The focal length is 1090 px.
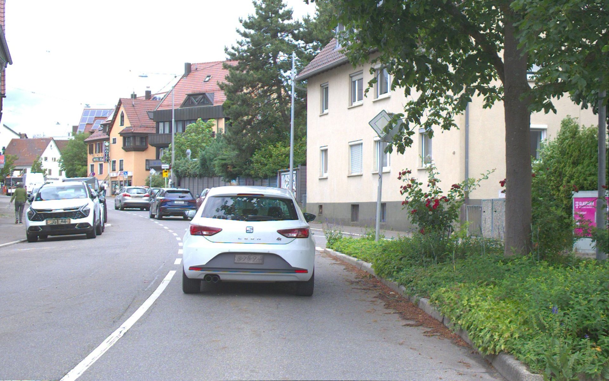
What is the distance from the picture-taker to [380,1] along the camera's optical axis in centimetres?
1497

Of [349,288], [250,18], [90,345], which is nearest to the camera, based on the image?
[90,345]

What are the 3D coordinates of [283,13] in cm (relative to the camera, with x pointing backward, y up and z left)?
(-5861, 927, 104)

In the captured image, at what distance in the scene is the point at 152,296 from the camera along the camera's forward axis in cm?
1407

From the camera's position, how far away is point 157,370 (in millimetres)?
8424

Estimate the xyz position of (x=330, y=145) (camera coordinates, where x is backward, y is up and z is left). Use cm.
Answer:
(-4937, 186, -125)

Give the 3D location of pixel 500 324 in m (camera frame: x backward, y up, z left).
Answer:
(-8.91, -1.12, -1.62)

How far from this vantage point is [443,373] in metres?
8.57

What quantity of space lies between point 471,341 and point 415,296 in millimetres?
3576

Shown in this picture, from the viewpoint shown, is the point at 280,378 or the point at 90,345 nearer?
the point at 280,378

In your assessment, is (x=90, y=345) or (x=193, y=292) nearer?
(x=90, y=345)

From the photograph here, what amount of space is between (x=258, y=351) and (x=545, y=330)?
96.2 inches

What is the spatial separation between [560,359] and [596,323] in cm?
51

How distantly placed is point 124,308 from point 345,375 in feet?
15.9

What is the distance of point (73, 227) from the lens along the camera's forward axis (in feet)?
97.6

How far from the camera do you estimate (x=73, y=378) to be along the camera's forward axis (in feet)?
26.3

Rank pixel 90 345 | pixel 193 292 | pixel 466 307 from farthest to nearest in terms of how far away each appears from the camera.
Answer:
pixel 193 292 → pixel 466 307 → pixel 90 345

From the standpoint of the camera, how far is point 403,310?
13.0 meters

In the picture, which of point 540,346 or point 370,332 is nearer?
point 540,346

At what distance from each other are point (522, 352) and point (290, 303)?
5489mm

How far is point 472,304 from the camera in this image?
1037 centimetres

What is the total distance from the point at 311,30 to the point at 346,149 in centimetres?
1341

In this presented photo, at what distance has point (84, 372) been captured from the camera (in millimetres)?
8356
